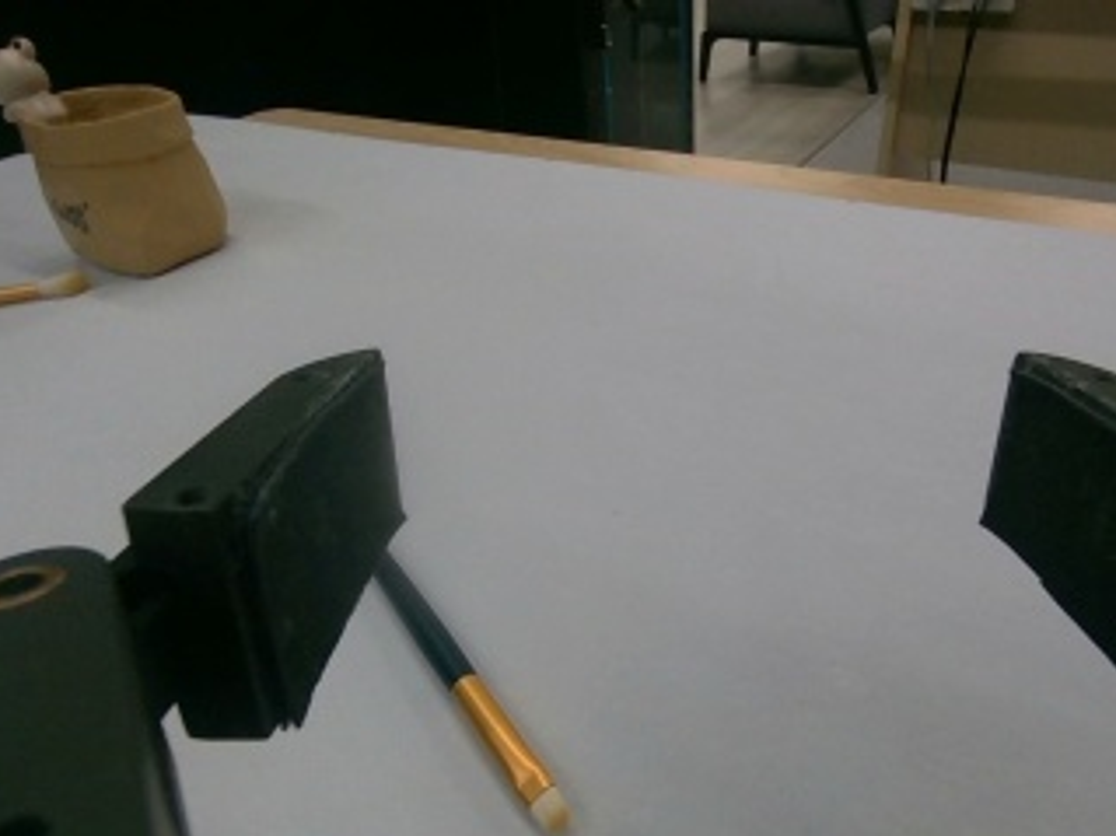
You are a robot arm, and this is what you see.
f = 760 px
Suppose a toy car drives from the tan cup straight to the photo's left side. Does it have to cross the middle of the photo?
no

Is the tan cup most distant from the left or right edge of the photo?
right

